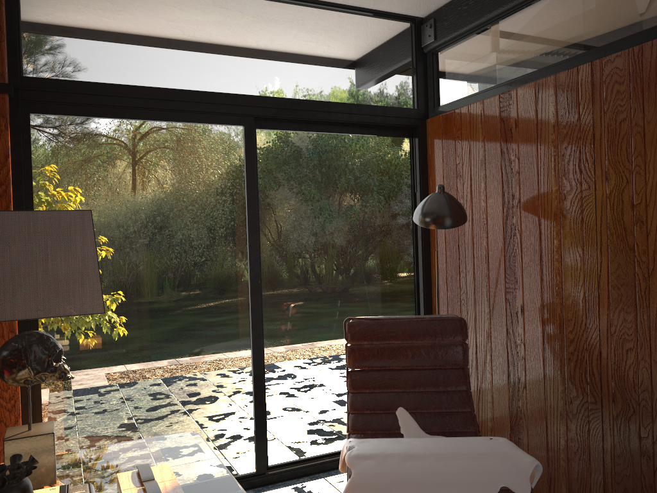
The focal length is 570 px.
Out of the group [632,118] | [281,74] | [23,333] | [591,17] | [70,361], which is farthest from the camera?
[281,74]

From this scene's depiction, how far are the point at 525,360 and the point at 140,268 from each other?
1905mm

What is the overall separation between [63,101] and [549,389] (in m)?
2.58

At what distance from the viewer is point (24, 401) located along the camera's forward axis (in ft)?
8.14

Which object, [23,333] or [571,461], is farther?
[571,461]

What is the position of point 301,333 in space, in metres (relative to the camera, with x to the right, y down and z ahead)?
(-0.15, 0.48, 3.12)

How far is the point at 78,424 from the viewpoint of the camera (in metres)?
2.59

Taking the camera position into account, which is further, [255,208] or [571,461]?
[255,208]

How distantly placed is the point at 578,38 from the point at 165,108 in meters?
1.90

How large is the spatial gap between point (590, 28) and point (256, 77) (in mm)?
1588

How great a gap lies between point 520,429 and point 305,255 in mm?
1412

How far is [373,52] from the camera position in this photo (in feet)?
10.7

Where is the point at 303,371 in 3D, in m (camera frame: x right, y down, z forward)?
(-0.14, 0.69, 3.12)

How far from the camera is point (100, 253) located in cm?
264

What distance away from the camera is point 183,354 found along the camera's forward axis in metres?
2.80

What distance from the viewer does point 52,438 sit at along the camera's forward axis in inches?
60.0

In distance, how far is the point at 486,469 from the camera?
1822mm

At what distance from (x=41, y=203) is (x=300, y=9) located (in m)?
1.66

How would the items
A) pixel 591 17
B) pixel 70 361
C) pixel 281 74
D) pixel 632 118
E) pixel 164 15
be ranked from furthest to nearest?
1. pixel 281 74
2. pixel 164 15
3. pixel 70 361
4. pixel 591 17
5. pixel 632 118

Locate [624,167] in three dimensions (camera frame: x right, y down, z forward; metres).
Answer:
(1.17, -0.31, 2.24)

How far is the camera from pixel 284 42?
120 inches

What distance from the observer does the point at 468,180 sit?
3.09 metres

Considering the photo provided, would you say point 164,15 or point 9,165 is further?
point 164,15
